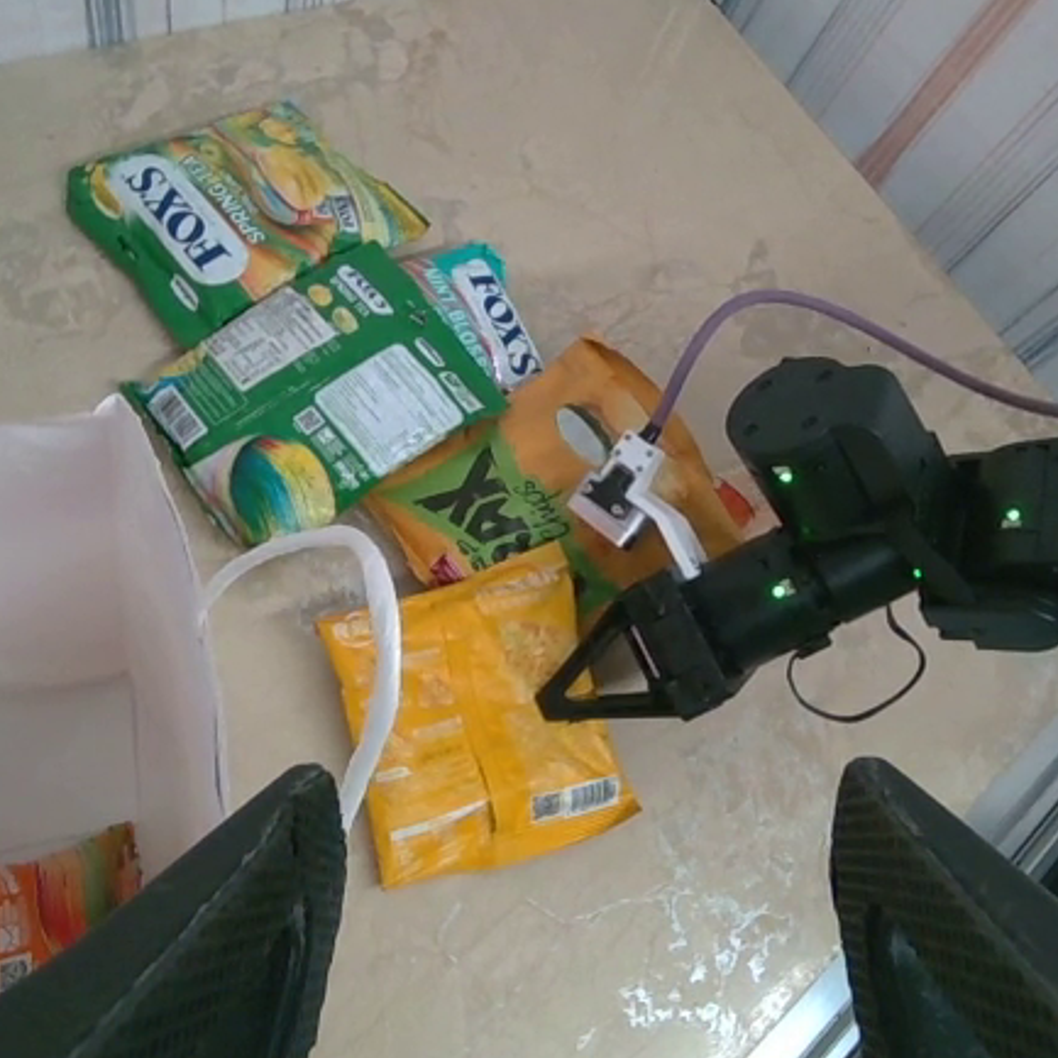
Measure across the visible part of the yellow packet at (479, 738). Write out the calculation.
True size ≈ 13.8 cm
Opposite edges: (436, 589), (515, 861)
Apparent size = √((515 − 436)² + (861 − 589)²) = 283 px
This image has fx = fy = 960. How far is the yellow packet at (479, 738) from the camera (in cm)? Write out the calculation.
Depth = focal length × true size ÷ apparent size = 960 × 13.8 ÷ 283 = 46.8 cm
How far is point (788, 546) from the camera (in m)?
0.440
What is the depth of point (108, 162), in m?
0.544
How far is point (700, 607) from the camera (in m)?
0.442
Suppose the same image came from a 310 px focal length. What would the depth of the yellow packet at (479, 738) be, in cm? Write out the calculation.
Depth = focal length × true size ÷ apparent size = 310 × 13.8 ÷ 283 = 15.1 cm
